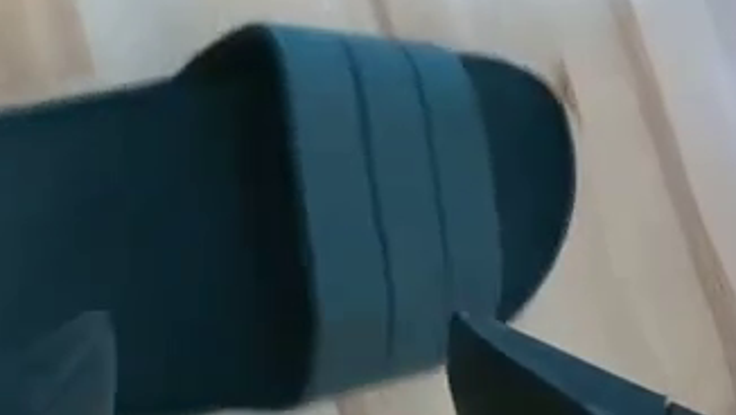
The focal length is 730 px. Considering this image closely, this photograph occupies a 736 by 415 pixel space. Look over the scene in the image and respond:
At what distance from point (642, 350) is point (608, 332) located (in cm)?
1.7

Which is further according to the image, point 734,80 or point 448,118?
point 734,80

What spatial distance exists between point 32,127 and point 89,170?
19 millimetres

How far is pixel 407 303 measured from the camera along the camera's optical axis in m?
0.19

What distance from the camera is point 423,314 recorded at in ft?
0.62

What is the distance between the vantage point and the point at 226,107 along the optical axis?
194 mm

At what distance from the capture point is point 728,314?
31.6 centimetres

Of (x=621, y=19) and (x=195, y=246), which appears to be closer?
(x=195, y=246)

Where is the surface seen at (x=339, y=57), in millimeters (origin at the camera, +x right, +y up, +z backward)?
(-8, 37, -185)

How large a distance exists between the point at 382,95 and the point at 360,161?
0.02 m

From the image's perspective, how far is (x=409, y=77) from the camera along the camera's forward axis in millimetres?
194

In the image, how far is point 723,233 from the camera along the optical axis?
32.3 centimetres

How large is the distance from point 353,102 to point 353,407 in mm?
96

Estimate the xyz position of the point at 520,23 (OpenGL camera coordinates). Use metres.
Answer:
(0.054, 0.068, -0.289)

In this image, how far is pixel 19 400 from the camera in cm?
6.9

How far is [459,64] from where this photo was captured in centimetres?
20.9

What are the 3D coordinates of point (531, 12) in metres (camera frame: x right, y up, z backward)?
(0.059, 0.073, -0.292)

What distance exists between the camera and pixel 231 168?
0.636 ft

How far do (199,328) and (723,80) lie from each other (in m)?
0.26

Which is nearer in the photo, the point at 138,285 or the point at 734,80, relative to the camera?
the point at 138,285
